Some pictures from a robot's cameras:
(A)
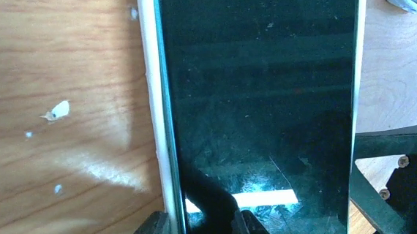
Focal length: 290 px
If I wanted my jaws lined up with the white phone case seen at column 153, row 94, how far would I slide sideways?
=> Estimate: 0.6 in left.
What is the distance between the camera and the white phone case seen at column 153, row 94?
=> It's about 3.3 in away.
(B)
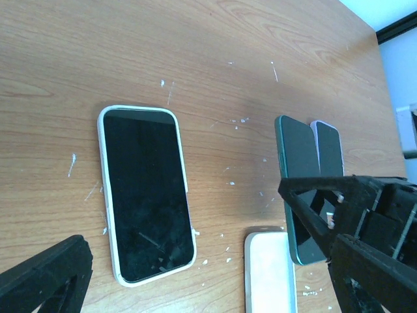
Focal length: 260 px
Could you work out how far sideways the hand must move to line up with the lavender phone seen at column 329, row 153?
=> Approximately 7.7 in right.
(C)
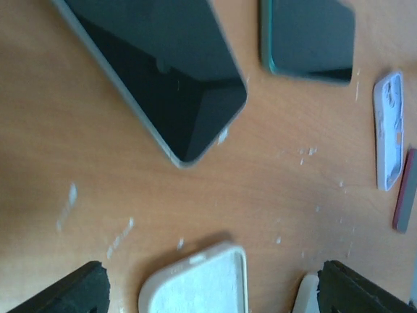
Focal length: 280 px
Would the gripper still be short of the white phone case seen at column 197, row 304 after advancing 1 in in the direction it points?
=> Yes.
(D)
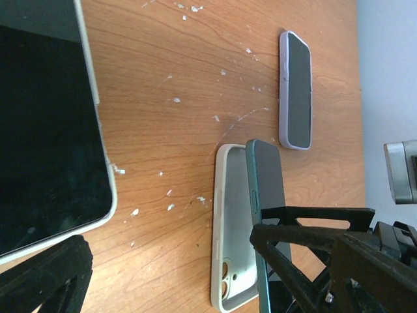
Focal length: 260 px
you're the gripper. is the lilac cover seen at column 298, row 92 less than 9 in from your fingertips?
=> No.
